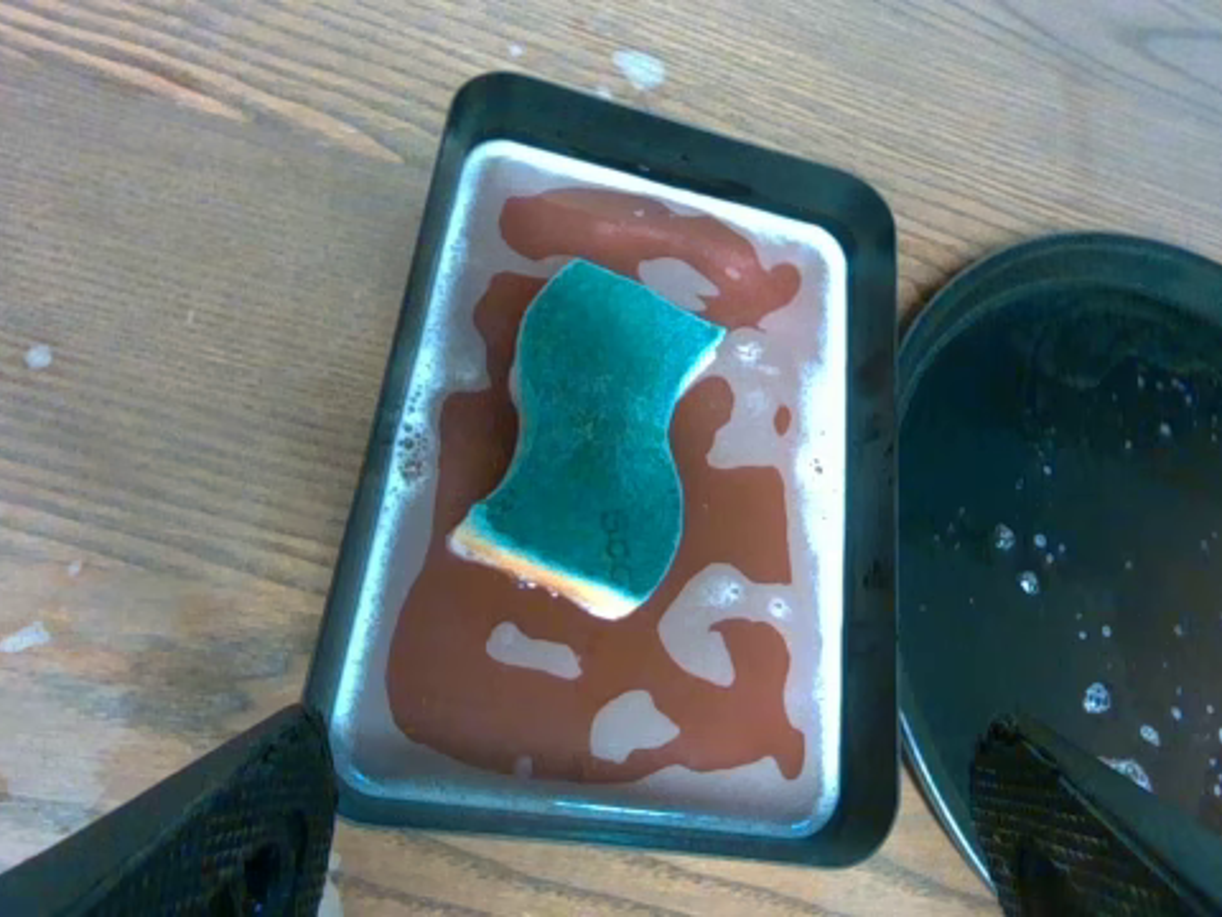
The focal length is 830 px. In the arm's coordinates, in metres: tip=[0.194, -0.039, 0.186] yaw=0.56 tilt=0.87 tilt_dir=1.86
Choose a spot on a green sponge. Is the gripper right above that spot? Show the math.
Green sponge: at (594, 436)
Where the gripper would land: (479, 769)
Gap right in the image ~ 0.029 m
Gap up in the image ~ 0.108 m
Image right, in the arm's axes = (cos(yaw), sin(yaw)) = (cos(0.56), sin(0.56)) = (0.847, 0.531)
Image up, in the arm's axes = (-sin(yaw), cos(yaw)) = (-0.531, 0.847)
Move = gap right * image right + gap up * image up = 0.029 * (0.847, 0.531) + 0.108 * (-0.531, 0.847) = (-0.033, 0.107) m
New position = tip + move = (0.194, -0.039) + (-0.033, 0.107) = (0.161, 0.068) m
Distance to move = sqrt((-0.033)**2 + 0.107**2) = 0.112 m
Lined up (within 0.02 m)? 0.112 >= 0.02, so no
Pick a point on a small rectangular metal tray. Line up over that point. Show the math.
Small rectangular metal tray: at (408, 510)
Where the gripper would land: (479, 769)
Gap right in the image ~ -0.031 m
Gap up in the image ~ 0.083 m
Image right, in the arm's axes = (cos(yaw), sin(yaw)) = (cos(0.56), sin(0.56)) = (0.847, 0.531)
Image up, in the arm's axes = (-sin(yaw), cos(yaw)) = (-0.531, 0.847)
Move = gap right * image right + gap up * image up = -0.031 * (0.847, 0.531) + 0.083 * (-0.531, 0.847) = (-0.070, 0.054) m
New position = tip + move = (0.194, -0.039) + (-0.070, 0.054) = (0.124, 0.015) m
Distance to move = sqrt((-0.070)**2 + 0.054**2) = 0.088 m
Lined up before the move (within 0.02 m)? 0.088 >= 0.02, so no
